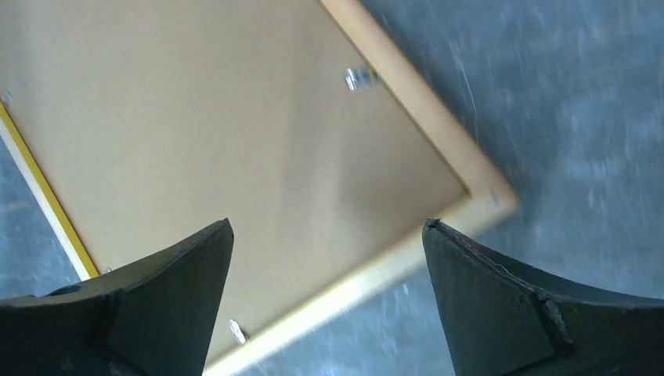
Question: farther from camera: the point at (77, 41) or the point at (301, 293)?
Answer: The point at (77, 41)

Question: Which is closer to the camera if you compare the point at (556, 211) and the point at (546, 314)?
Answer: The point at (546, 314)

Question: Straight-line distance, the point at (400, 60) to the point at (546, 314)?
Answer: 15.6 centimeters

